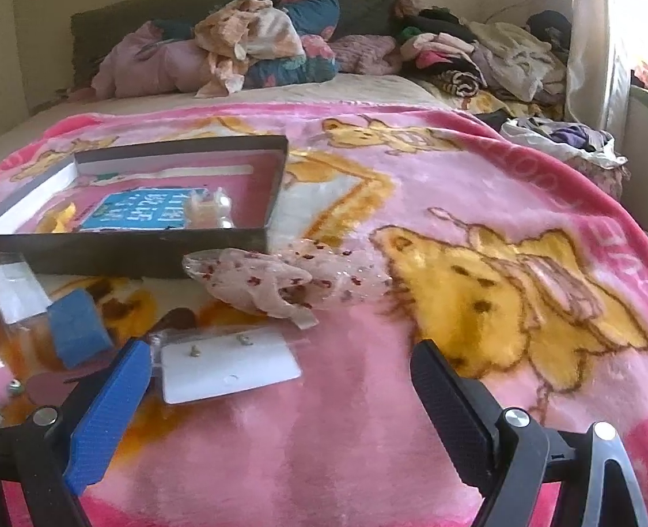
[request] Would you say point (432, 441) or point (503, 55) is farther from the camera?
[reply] point (503, 55)
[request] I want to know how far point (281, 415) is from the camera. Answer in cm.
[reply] 15.5 cm
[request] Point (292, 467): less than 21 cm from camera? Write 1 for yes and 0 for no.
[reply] 1
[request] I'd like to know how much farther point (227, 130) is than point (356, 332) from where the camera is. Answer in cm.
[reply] 37.2 cm
